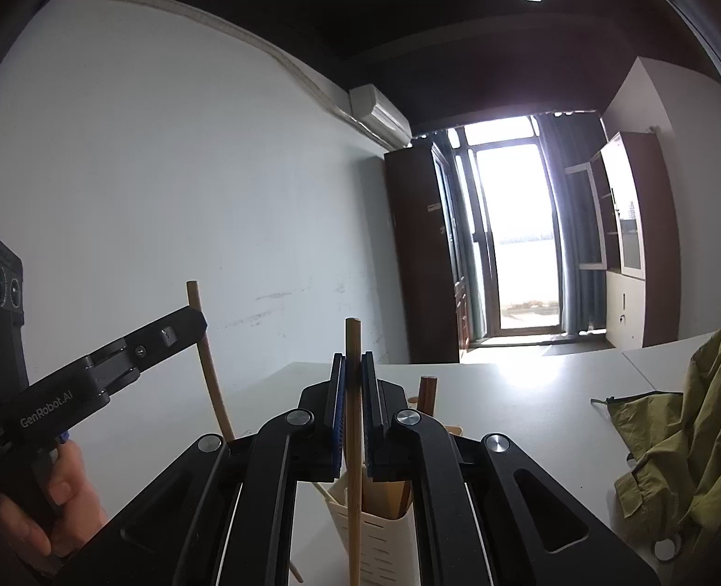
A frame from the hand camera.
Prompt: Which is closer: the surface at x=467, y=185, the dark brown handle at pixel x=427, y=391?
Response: The dark brown handle at pixel x=427, y=391.

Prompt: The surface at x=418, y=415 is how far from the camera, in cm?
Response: ~7.7 cm.

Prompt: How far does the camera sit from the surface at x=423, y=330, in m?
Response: ~2.300 m.

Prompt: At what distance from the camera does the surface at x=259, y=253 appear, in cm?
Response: ~105.8 cm.

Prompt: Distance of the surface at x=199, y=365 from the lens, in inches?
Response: ~30.6 in.

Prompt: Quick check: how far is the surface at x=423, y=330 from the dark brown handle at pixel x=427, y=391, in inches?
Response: ~85.4 in.

